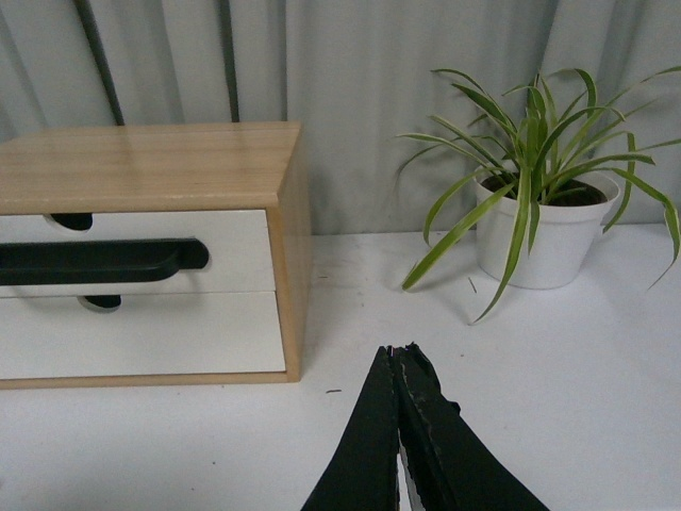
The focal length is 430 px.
> From the camera, how far is the white pot near x=543, y=240? Tell me briefly.
Depth: 20.5 inches.
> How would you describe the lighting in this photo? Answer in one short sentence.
The lighting is soft and fairly even, with only faint shadows.
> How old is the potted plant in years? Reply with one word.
Unknown
> How distant is the white pot near x=543, y=240 from the spot at x=613, y=388? Tell me briefly.
About 7.2 inches.
> Looking at this photo, what's the depth of the spot at x=641, y=84? Tell me briefly.
Approximately 22.1 inches.
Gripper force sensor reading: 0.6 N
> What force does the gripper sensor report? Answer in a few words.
0.6 N
> How far is the spot at x=502, y=64 from where the picture was taken? Tell me briefly.
Approximately 22.6 inches.
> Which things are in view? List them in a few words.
Wooden drawer unit, potted plant, curtain, white tabletop, black gripper
